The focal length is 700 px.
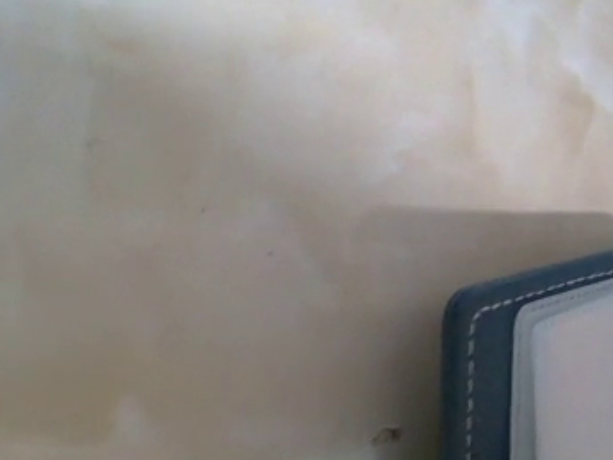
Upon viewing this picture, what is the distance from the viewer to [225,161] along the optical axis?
0.102 meters

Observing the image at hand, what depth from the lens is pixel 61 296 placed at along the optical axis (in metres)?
0.092

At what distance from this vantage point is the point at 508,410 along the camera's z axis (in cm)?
10.8

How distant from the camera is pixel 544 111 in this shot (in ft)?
0.429

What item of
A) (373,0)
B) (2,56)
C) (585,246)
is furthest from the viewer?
(585,246)

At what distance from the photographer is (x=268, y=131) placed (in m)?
0.105

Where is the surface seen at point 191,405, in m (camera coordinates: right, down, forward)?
(-0.016, 0.025, 0.100)

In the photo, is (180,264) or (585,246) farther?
(585,246)

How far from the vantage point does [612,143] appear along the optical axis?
0.140 metres

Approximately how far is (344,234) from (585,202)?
5.6 centimetres

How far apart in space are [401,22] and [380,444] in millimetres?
69

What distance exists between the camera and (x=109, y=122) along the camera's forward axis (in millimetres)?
94

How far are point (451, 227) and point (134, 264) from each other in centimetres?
5.5

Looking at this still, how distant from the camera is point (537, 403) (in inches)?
4.45

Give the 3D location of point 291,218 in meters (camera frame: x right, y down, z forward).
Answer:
(-0.002, -0.002, 0.107)

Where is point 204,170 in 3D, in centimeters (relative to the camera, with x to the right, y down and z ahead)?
(-1.4, -0.8, 10.0)

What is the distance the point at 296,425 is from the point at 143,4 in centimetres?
6.4

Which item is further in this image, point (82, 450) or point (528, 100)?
point (528, 100)

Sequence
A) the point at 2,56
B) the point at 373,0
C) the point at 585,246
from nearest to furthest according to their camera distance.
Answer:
the point at 2,56, the point at 373,0, the point at 585,246

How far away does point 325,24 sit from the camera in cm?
10.9

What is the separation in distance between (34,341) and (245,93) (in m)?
0.044

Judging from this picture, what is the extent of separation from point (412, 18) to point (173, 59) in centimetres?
4.1
